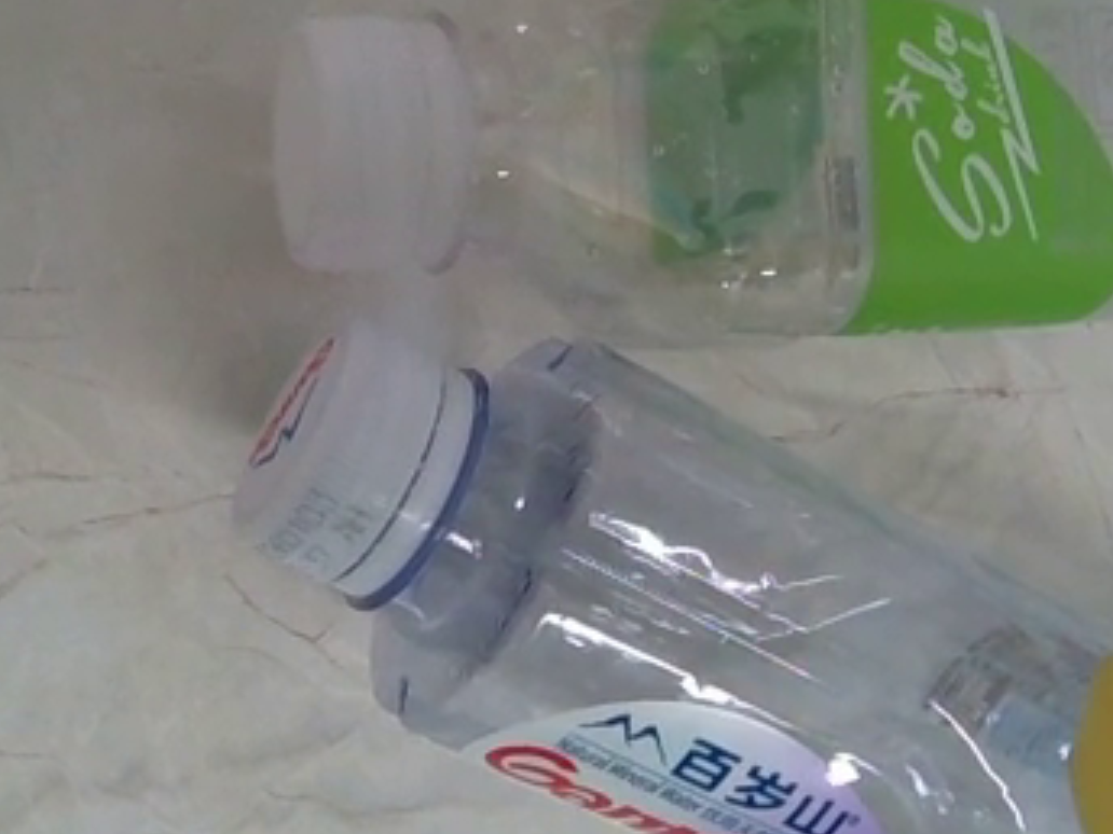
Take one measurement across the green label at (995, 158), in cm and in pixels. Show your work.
Physical span ≈ 3.8 cm
Edge pixels: (988, 325), (1002, 28)
Apparent span = √((1002 − 988)² + (325 − 28)²) = 297 px
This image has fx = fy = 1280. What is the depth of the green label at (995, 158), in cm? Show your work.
Distance = focal length × physical span / apparent span = 1280 × 3.8 / 297 = 16.4 cm
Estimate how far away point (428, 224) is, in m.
0.153
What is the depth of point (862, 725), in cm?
15.3
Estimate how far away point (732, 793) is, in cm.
14.8
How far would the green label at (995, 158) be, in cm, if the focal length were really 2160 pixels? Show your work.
Distance = focal length × physical span / apparent span = 2160 × 3.8 / 297 = 27.6 cm
